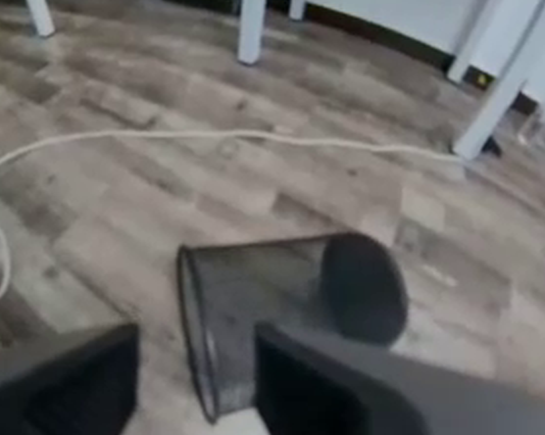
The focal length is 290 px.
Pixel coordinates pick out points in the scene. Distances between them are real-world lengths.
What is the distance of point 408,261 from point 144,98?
78.9 centimetres

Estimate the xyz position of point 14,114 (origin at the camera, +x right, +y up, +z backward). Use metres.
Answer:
(-0.755, 0.301, -0.613)

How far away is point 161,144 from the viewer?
2.167ft

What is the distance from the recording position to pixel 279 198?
0.645 m

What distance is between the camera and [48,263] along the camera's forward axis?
44.8cm

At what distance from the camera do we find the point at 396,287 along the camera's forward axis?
37.8cm

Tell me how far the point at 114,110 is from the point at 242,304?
26.80 inches

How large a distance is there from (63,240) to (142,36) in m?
0.901

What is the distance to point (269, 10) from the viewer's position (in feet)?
3.988

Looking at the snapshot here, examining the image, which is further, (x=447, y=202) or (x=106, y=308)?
(x=447, y=202)

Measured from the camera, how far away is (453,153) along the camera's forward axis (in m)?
0.859

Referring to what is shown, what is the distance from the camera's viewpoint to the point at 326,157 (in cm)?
74.1

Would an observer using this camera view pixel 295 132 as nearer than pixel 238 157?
No

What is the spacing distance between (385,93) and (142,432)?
111.4 centimetres

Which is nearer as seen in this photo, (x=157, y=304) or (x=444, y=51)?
(x=157, y=304)

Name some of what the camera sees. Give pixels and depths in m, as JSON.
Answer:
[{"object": "basket", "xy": [293, 306], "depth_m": 0.322}]

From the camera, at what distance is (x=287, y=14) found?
1.212 m

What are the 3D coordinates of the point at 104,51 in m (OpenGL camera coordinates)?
(-0.592, 0.615, -0.847)
